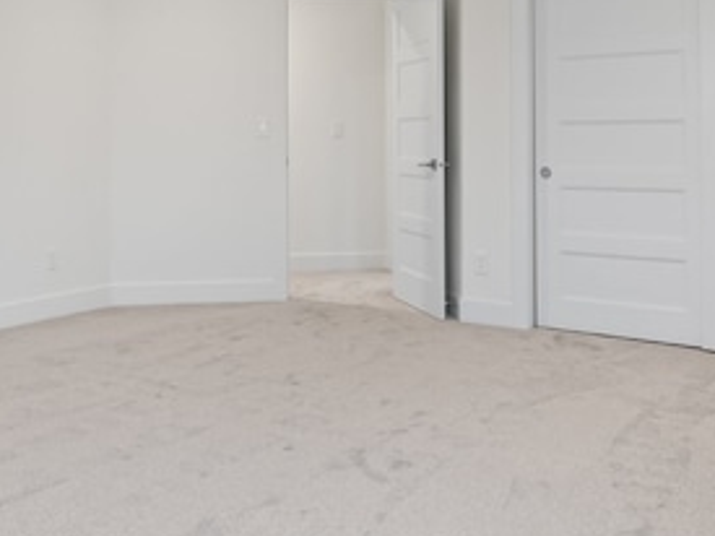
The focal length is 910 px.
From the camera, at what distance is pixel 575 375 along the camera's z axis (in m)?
4.28

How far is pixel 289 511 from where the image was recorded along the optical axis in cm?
266

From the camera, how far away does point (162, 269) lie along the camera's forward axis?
5.79m

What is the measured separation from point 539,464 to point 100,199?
345 cm

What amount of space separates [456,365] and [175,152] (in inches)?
94.1

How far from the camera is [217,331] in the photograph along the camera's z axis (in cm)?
499

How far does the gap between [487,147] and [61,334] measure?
259 cm

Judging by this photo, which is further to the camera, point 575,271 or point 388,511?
point 575,271

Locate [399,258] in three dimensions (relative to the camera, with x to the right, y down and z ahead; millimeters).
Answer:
(263, -80, 6270)

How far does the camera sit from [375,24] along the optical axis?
24.5ft

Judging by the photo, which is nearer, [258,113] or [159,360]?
[159,360]

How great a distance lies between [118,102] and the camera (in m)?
5.58

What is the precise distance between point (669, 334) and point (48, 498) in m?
3.41

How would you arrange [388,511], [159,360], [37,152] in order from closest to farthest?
[388,511]
[159,360]
[37,152]

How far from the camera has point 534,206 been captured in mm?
5226

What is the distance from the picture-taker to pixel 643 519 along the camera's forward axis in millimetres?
2723

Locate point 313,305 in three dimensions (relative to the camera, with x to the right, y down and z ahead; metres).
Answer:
(-0.30, 0.22, 5.87)

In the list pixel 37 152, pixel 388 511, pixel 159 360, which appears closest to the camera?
pixel 388 511

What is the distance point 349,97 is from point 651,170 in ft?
10.3

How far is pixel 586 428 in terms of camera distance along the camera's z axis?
3538 mm

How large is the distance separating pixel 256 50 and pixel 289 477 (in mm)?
3511

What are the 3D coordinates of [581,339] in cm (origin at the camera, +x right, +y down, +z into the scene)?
(114, 35, 504)

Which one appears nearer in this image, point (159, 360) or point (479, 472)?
point (479, 472)
